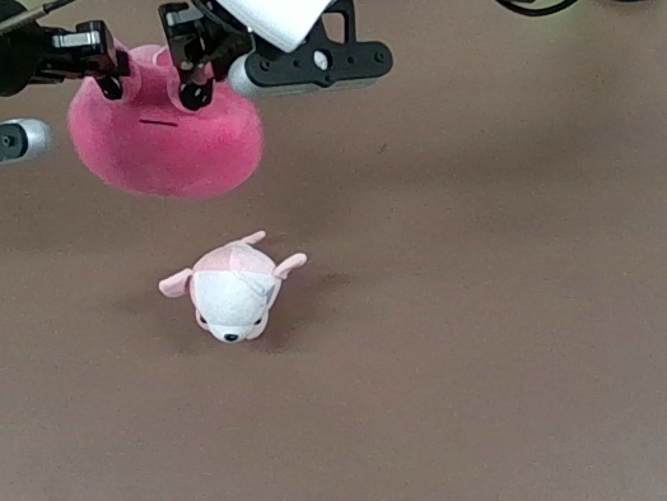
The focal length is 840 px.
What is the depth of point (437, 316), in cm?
110.7
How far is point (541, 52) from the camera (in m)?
1.248
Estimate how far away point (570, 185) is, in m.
1.173
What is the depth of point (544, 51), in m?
1.248
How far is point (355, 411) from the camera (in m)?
1.065
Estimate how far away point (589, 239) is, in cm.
114.2
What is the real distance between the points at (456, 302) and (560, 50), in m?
0.435
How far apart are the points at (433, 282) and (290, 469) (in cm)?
30.9
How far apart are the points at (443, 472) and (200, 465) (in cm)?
30.1
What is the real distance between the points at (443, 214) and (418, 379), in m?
0.235
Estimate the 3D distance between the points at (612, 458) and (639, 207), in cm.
34.9
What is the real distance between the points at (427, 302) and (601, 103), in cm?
40.5
